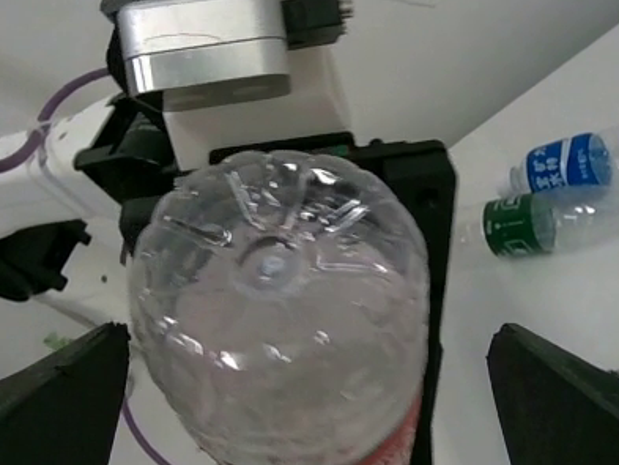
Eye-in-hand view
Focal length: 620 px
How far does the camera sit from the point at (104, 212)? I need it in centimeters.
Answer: 37
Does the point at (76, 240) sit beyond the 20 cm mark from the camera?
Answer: Yes.
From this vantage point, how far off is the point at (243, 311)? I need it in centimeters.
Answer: 11
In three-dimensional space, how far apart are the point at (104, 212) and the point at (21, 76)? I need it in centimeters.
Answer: 53
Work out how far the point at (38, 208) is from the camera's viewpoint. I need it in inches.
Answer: 16
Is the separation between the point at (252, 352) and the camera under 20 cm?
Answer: Yes.
